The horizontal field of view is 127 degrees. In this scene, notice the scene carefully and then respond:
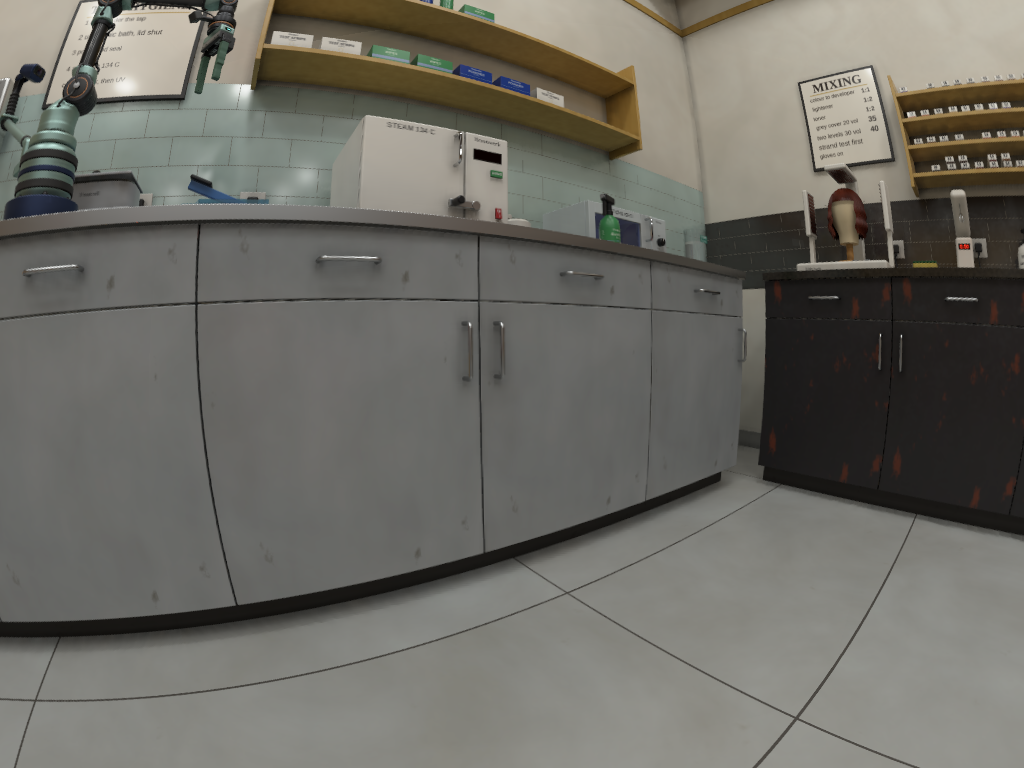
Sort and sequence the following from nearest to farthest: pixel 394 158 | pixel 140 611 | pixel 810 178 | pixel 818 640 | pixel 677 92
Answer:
pixel 140 611, pixel 818 640, pixel 394 158, pixel 810 178, pixel 677 92

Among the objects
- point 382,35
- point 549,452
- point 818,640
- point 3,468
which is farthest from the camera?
point 382,35

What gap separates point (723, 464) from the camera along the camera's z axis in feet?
5.428

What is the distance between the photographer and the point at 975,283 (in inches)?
35.96

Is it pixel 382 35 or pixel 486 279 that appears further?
pixel 382 35

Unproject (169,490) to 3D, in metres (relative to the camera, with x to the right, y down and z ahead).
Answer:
(-0.632, 0.197, 0.674)

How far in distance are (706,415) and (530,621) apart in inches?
39.40

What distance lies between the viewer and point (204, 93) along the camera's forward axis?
1033mm

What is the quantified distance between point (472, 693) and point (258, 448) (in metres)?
0.589

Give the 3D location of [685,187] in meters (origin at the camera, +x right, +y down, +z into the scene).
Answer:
(0.975, -1.104, 2.313)

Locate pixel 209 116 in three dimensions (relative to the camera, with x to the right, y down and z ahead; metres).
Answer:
(-0.949, -0.839, 1.060)

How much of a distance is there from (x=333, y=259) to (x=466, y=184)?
0.456 m

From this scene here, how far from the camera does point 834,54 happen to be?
153.0 cm

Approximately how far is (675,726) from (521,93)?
186.0 cm

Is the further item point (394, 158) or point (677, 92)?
point (677, 92)

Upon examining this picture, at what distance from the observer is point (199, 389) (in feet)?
2.348

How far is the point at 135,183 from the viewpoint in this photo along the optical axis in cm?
80.0

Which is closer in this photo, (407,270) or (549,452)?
(407,270)

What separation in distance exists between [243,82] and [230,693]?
165.6cm

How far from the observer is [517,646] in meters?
0.815

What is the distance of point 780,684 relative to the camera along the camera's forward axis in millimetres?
606

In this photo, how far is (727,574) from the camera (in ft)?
3.392

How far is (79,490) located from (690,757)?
44.04 inches
